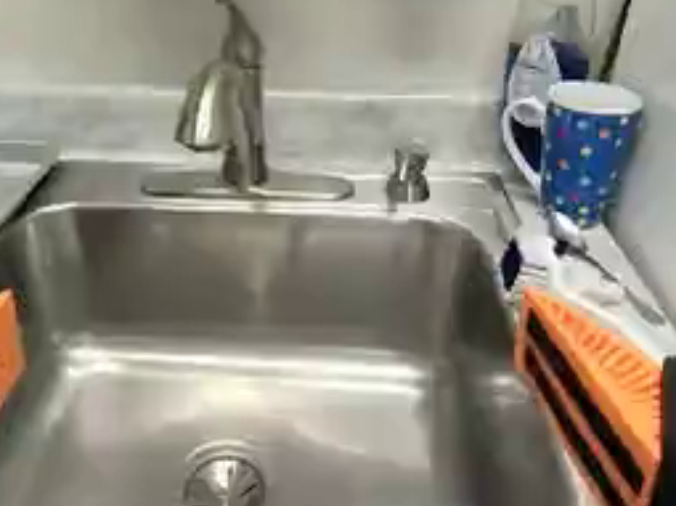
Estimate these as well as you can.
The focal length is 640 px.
In a mirror-image copy of this picture, where would the faucet at pixel <224, 96> be relative to the dotted blue mug at pixel <589, 117>: left or right? Format: JSON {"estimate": "right"}
If this image were projected onto a thin screen and watched from in front of the screen, would the dotted blue mug at pixel <589, 117> appear to the right or left of the faucet at pixel <224, 96>? Format: JSON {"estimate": "right"}
